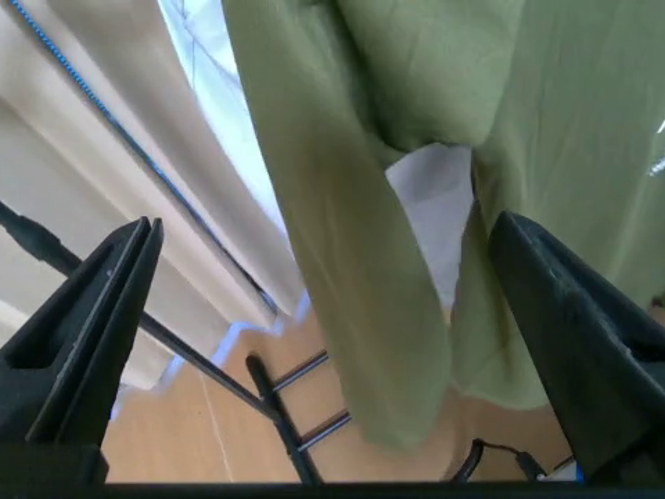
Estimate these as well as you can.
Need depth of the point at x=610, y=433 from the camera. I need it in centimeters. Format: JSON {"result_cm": 10.6}
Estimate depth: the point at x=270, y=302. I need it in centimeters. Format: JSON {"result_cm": 121.2}
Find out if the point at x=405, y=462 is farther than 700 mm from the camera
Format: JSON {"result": true}
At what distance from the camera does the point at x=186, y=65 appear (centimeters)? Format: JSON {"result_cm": 58.0}
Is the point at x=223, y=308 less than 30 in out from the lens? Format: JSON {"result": false}
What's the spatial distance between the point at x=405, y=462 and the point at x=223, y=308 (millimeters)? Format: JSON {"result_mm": 577}
